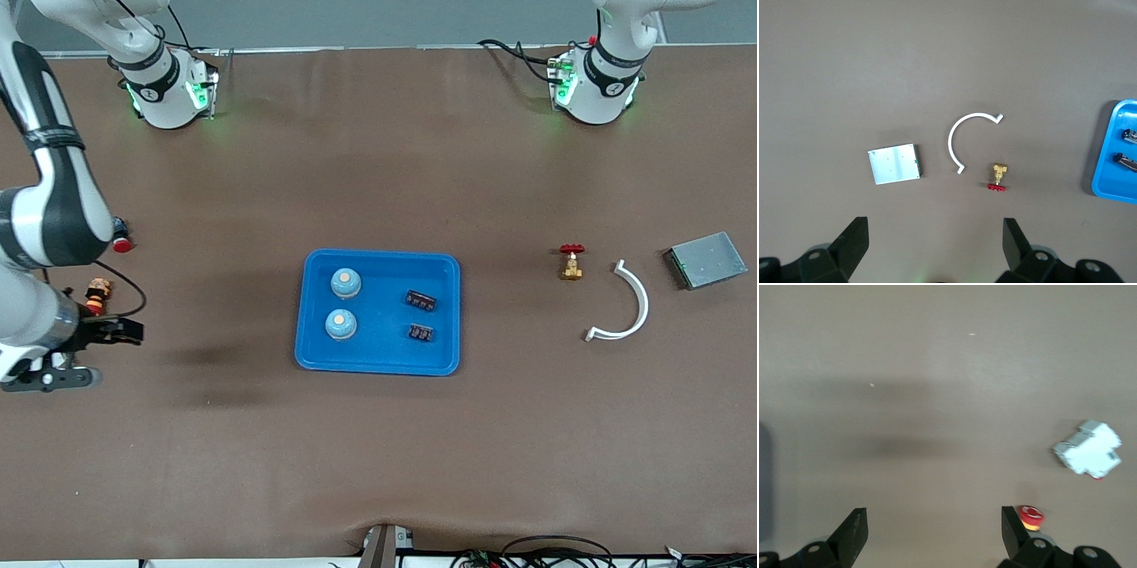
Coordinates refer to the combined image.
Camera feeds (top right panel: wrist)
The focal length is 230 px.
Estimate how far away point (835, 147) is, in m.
0.676
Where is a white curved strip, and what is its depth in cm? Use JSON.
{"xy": [950, 143], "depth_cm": 63.0}
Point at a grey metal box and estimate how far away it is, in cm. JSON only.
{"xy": [895, 163], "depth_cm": 63.0}
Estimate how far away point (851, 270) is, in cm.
12.6
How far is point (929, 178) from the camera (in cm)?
66.7
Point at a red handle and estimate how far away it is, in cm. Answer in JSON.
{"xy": [996, 188], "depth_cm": 61.7}
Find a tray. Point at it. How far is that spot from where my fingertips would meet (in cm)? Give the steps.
Where the fingertips would meet: pixel (935, 230), depth: about 16.4 cm
Tray: pixel (1113, 183), depth: about 62.6 cm
Ahead = object depth - fingertip depth = 62.6 - 16.4 = 46.2 cm
Right of the fingertips: about 46.2 cm
Down from the fingertips: about 4.7 cm
Distance = sqrt(ahead^2 + right^2 + down^2) = sqrt(46.2^2 + 46.2^2 + 4.7^2) = 65.5 cm
